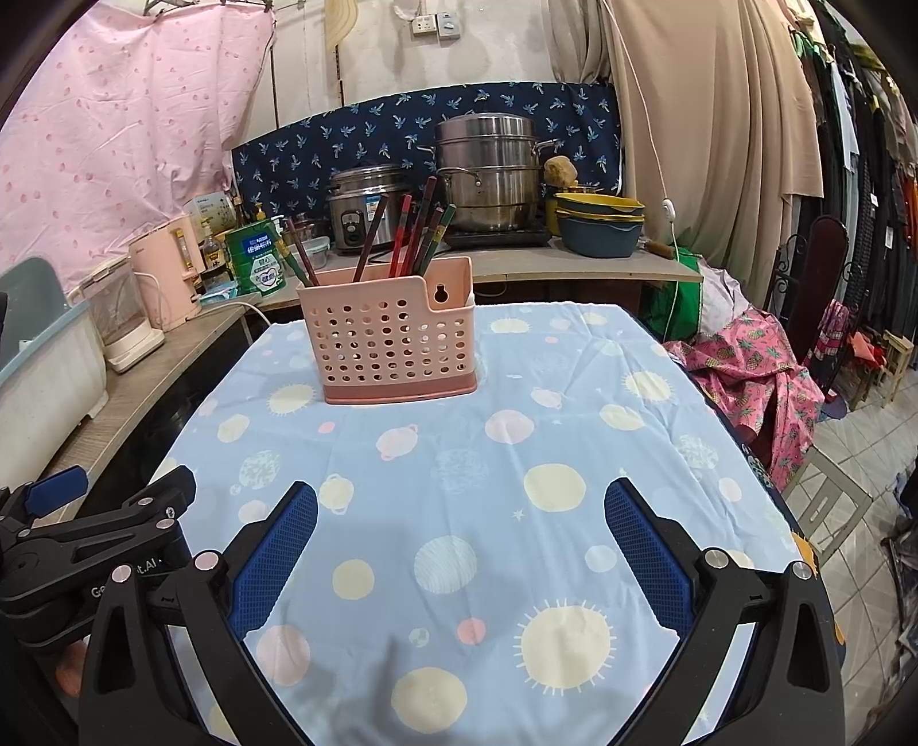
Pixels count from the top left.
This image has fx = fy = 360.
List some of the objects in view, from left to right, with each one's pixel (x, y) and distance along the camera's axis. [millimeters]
1. clear plastic container: [316, 249], 855 mm
2. silver rice cooker: [355, 195], 852 mm
3. pink plastic basket: [378, 338], 361 mm
4. stainless steel steamer pot: [489, 167], 744 mm
5. blue plastic basin: [592, 239], 749 mm

